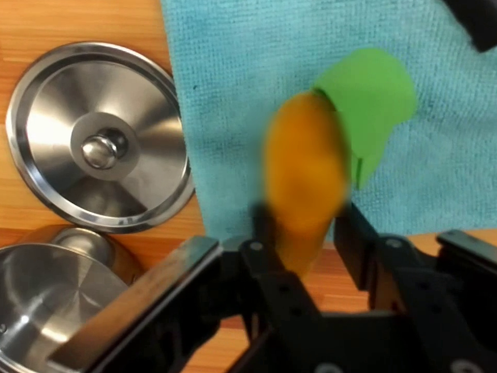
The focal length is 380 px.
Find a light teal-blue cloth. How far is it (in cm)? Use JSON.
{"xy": [243, 77], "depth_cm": 17.1}
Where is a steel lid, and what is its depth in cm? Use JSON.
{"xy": [67, 104], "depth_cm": 18.6}
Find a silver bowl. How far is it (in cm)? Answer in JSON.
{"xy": [46, 289], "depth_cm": 21.9}
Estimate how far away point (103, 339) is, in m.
0.08
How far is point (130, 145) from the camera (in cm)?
19.1
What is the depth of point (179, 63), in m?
0.17
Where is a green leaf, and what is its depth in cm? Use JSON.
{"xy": [372, 98], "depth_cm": 15.3}
